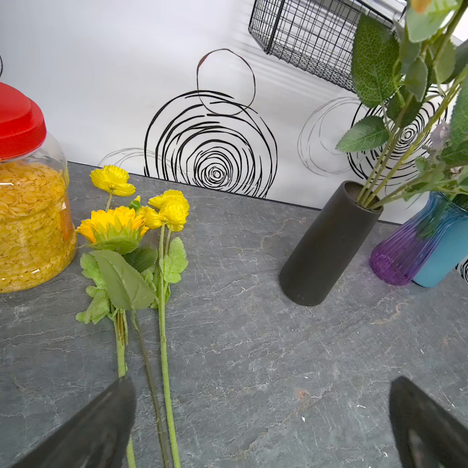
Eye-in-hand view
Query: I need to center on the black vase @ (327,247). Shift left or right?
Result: Right.
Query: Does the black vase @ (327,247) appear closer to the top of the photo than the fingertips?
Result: Yes.
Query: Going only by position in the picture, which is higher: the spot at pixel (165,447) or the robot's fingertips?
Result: The robot's fingertips.
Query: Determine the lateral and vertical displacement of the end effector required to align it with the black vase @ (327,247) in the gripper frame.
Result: Right 0.097 m, down 0.104 m.
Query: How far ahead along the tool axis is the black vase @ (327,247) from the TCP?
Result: 0.283 m.
